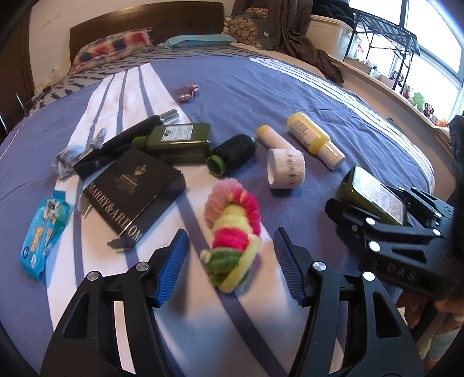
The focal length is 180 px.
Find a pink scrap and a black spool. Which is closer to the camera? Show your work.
Pink scrap: at (188, 93), depth ≈ 27.4 cm
Black spool: at (232, 154), depth ≈ 15.5 cm
Comparison: 15.5 < 27.4
Answer: black spool
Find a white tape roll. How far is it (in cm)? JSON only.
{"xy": [286, 168], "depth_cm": 13.2}
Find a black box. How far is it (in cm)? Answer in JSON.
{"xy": [133, 191], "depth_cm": 12.2}
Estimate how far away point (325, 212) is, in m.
0.140
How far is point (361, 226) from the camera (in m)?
0.100
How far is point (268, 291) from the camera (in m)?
0.097
